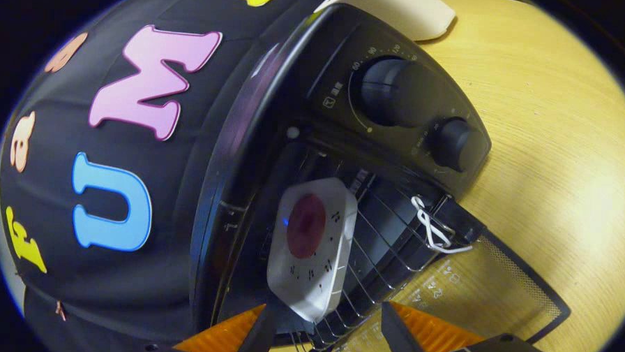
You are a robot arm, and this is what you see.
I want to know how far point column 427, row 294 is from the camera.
17.3 cm
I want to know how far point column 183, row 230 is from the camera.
61.8 cm
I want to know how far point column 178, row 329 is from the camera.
52.9 cm
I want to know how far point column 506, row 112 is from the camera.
16.1 cm
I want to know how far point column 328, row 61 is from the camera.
8.0 cm
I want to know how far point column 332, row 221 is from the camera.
20.3 cm
